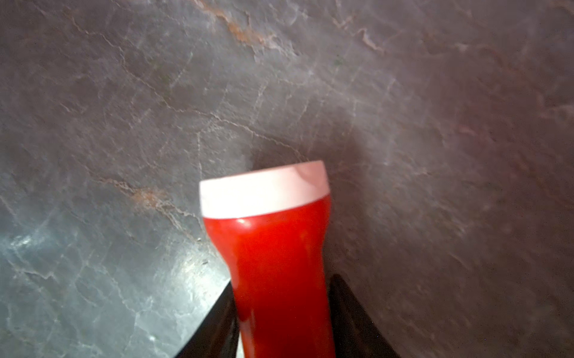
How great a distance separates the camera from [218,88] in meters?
0.110

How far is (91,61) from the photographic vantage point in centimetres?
11.9

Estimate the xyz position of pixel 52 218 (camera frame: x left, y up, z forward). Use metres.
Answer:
(0.136, -0.024, 0.118)

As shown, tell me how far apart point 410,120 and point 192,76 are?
0.116 meters

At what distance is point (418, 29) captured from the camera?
9.9 centimetres

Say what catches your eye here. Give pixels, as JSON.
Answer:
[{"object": "red flashlight", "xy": [273, 248]}]

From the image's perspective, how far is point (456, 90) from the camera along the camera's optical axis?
96 millimetres

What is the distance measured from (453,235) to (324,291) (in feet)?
0.226

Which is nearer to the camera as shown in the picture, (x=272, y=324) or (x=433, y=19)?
(x=272, y=324)

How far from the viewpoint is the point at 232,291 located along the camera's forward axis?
7.9cm

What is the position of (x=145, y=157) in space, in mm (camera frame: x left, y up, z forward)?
(78, 10, 113)

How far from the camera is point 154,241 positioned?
4.36 inches

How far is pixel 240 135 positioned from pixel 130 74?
0.244 ft

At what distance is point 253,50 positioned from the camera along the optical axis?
0.108m

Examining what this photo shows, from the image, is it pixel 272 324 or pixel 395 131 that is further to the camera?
pixel 395 131

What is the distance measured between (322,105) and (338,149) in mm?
23

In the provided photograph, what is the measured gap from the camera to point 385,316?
3.80 inches

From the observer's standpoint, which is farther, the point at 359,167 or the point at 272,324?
the point at 359,167
